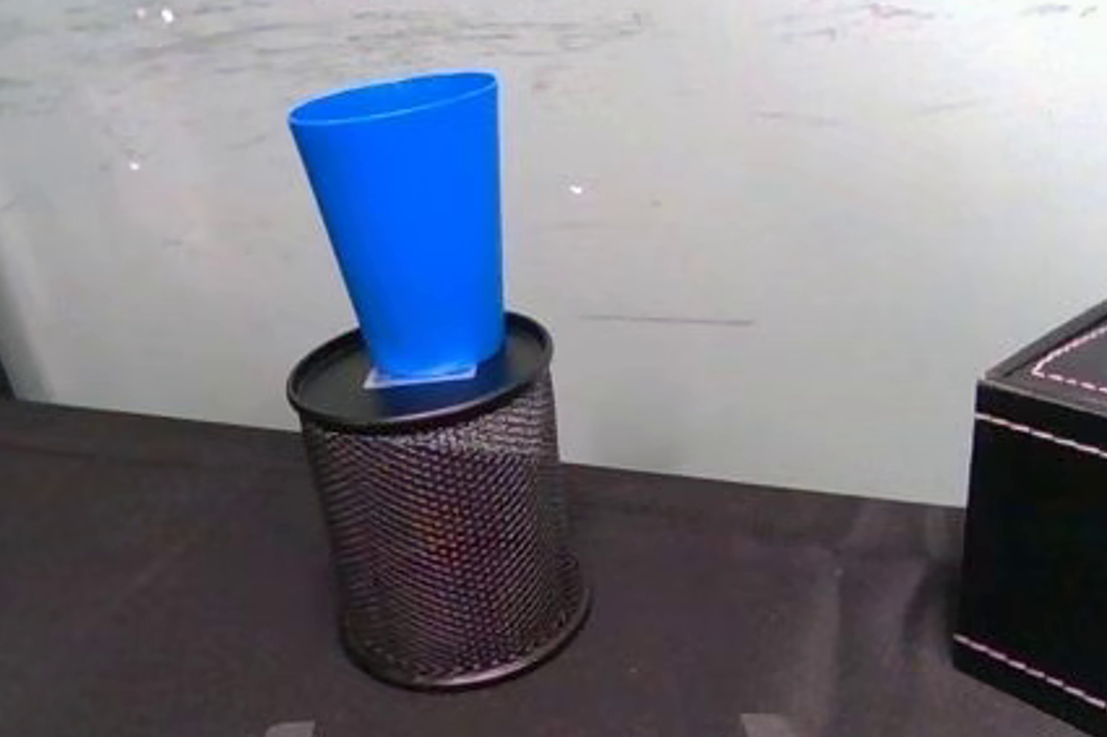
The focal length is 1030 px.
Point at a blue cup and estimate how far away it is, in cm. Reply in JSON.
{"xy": [397, 154], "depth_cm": 27.6}
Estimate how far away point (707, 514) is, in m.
0.39
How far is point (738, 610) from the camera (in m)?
0.34
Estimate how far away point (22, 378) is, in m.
1.09
